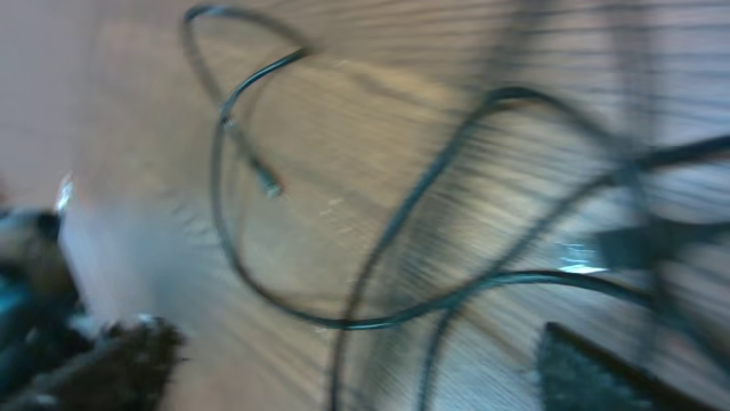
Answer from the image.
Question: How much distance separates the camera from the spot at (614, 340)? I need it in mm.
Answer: 131 millimetres

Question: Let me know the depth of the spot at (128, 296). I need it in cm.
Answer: 45.8 centimetres

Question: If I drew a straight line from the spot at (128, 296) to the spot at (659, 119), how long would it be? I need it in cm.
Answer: 53.5 centimetres

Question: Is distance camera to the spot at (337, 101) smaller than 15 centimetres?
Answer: no

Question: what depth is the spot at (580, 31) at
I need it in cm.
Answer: 14.7 centimetres

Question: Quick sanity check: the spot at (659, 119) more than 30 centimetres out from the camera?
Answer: no

